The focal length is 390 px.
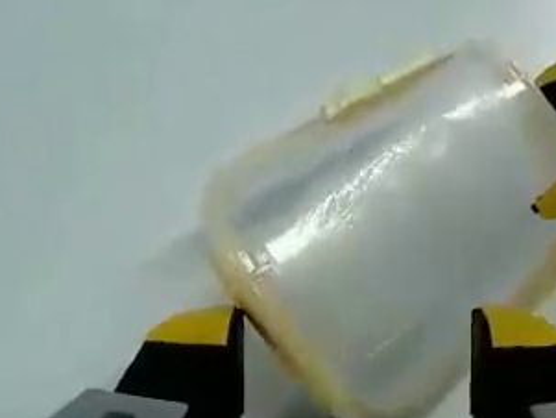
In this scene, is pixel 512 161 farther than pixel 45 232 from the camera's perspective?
No

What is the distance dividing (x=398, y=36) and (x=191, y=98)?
0.529ft

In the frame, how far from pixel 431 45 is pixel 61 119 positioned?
0.865 feet

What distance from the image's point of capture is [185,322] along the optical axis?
0.10m

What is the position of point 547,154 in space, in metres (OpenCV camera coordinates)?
(0.128, -0.022, 0.153)

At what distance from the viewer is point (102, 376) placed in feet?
0.52

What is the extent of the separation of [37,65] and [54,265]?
12.3 cm

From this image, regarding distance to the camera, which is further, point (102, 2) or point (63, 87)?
point (102, 2)

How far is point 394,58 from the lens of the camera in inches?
9.90

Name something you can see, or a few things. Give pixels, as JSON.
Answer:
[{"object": "white bench", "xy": [17, 80]}]

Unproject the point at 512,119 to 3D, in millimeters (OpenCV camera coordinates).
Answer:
(108, -39, 154)

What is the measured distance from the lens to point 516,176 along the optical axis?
0.15 metres

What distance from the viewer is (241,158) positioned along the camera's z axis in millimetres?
207

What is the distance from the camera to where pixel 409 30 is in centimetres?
26.6

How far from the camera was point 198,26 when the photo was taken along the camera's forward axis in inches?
9.11

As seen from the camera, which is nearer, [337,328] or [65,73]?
[337,328]

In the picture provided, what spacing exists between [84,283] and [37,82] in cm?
12.3

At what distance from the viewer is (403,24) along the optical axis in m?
0.27
